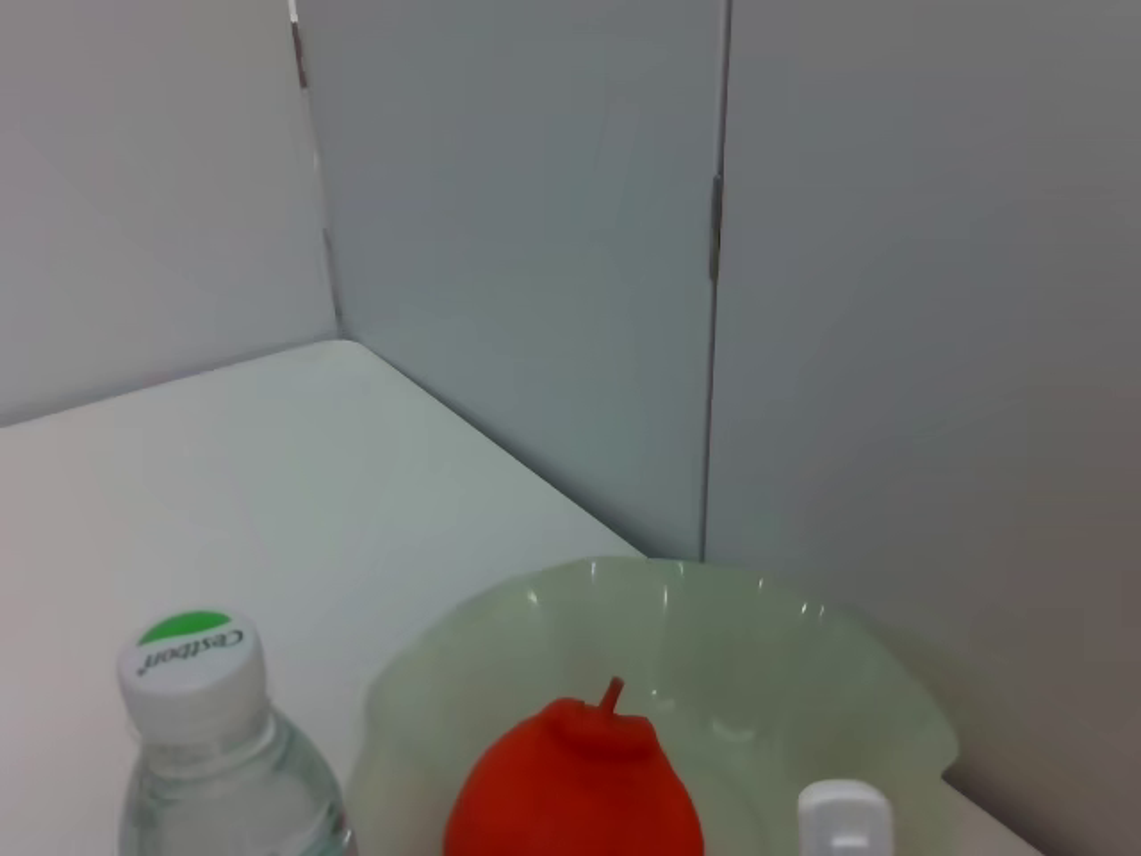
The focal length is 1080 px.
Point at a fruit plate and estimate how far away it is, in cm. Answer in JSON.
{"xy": [771, 696], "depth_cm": 45.4}
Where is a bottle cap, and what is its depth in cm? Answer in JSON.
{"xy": [191, 676], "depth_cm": 24.5}
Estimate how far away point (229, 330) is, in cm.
79.1
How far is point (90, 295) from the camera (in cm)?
72.6
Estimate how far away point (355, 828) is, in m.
0.363
